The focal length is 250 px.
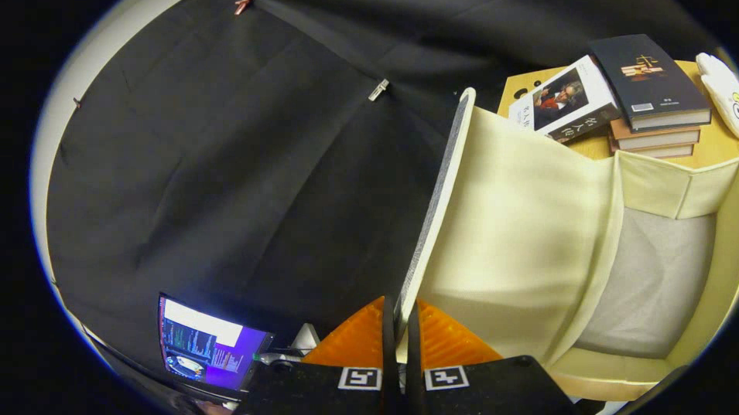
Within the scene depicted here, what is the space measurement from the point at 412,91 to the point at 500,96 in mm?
310

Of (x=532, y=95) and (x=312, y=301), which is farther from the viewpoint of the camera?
(x=312, y=301)

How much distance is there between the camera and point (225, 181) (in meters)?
0.650

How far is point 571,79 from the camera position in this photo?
12.17 inches

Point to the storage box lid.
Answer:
(443, 203)

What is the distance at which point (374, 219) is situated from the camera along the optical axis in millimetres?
852

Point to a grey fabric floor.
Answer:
(655, 288)

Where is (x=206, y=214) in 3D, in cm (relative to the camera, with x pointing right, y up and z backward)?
(-48.0, -2.8, -63.7)

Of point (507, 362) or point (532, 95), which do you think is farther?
point (532, 95)

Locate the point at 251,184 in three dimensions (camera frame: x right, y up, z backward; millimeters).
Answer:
(-346, 73, -685)

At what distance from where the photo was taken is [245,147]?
65.9cm

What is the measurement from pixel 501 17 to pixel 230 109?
2.634 ft

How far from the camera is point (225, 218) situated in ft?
2.180

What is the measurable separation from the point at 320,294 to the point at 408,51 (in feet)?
3.139

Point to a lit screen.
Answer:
(210,346)

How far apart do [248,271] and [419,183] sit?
0.678 metres

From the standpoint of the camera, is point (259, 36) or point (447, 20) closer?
point (447, 20)

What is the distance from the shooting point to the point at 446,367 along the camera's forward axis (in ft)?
0.224

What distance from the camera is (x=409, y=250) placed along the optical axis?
919 millimetres

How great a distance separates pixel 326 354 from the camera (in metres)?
0.087

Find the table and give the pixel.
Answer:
(717, 141)
